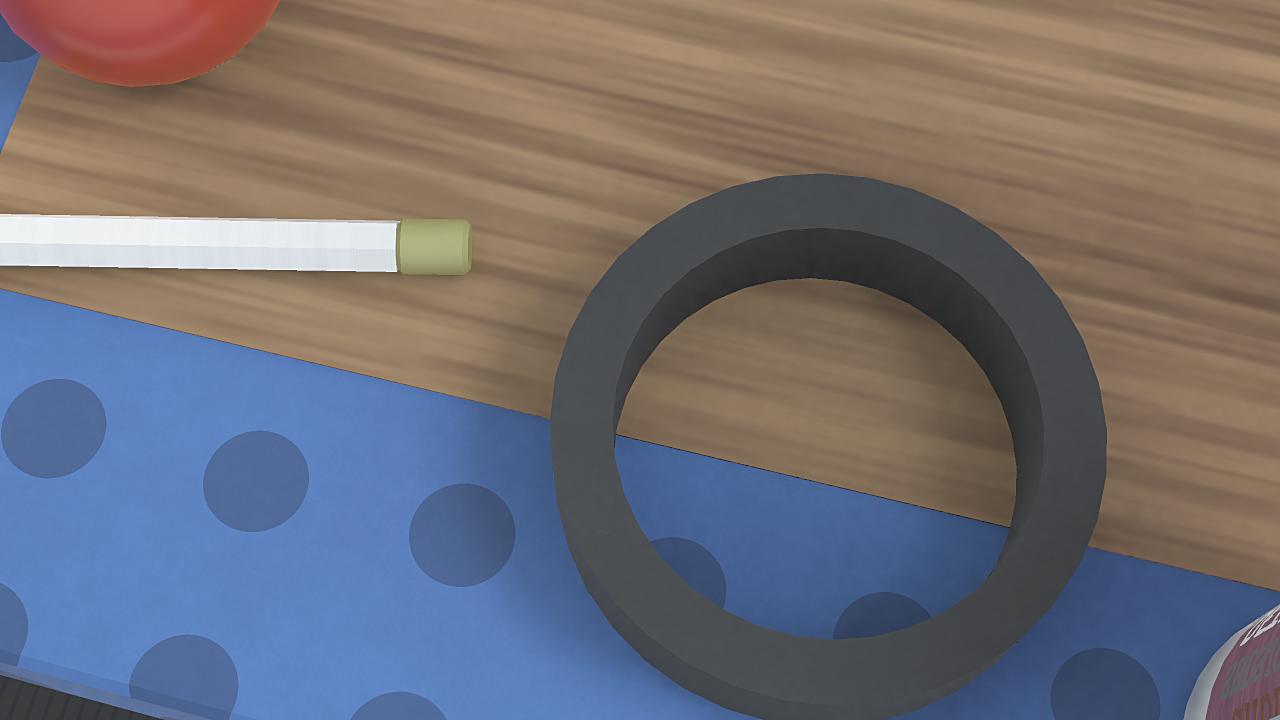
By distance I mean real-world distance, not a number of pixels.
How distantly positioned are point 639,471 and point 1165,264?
112mm

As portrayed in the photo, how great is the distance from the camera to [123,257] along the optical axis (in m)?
0.347

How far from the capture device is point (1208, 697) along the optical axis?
0.313 meters

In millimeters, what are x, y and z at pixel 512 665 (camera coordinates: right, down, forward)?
(-23, 55, 329)

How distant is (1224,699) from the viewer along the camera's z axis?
303 millimetres

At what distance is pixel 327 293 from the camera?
13.88 inches

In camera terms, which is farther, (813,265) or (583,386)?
(813,265)

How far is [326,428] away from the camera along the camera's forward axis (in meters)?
0.344

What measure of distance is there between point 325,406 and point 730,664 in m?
0.095

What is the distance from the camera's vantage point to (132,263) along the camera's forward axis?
348 mm

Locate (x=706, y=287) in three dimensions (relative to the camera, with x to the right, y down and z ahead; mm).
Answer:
(13, -14, 343)

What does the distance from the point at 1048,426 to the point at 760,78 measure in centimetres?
9.8

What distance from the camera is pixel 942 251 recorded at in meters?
0.330

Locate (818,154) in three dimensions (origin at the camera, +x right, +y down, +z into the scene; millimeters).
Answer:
(36, -41, 364)

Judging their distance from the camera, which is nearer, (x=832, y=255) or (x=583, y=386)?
(x=583, y=386)

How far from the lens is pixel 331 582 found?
334mm

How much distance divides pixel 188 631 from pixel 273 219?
0.080 meters

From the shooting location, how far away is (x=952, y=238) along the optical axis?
0.331 m

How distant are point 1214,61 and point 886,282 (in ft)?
0.286

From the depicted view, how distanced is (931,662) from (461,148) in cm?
13.9
